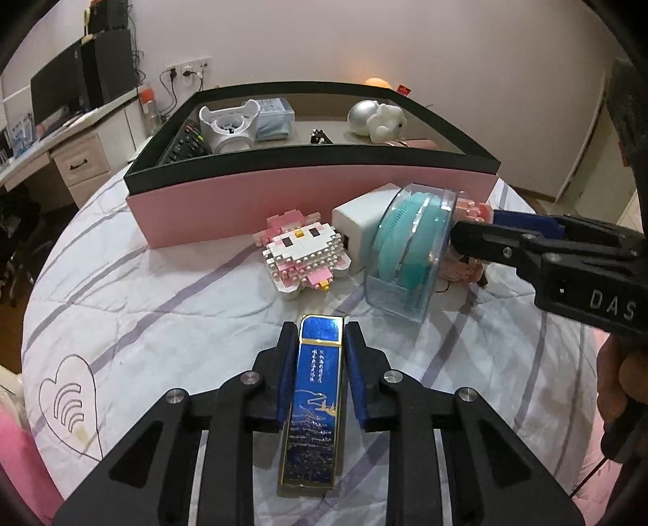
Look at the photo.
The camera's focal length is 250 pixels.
What's the distance from my viewpoint to point (x=459, y=211)? Answer: 4.8 in.
how far away is point (x=257, y=369) from the camera in this shot Answer: 3.4 in.
Please tell me the depth of point (x=215, y=358) as seen from the camera. Answer: 4.2 in.
Need depth of point (x=322, y=105) from the camera. Answer: 11.7 in.
